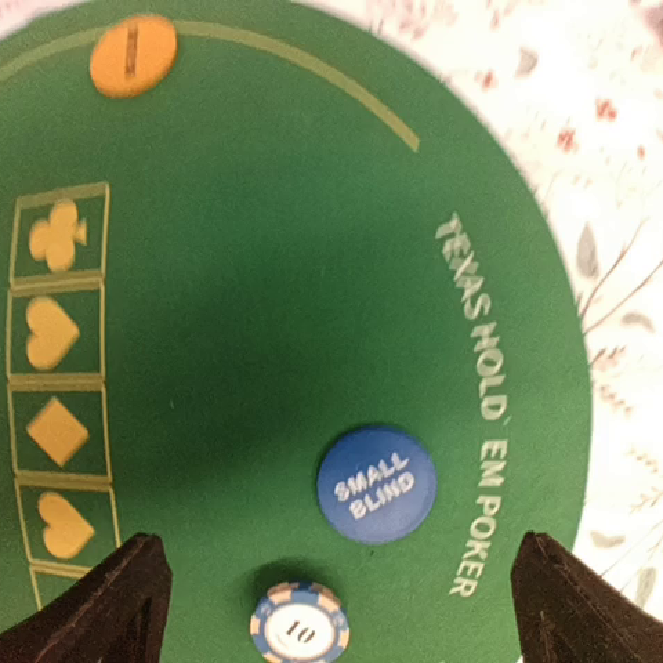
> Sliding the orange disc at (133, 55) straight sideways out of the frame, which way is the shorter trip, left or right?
left
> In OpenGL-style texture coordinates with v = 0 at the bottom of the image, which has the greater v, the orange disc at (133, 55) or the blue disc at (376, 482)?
the orange disc
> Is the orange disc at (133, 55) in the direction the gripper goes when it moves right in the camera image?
no
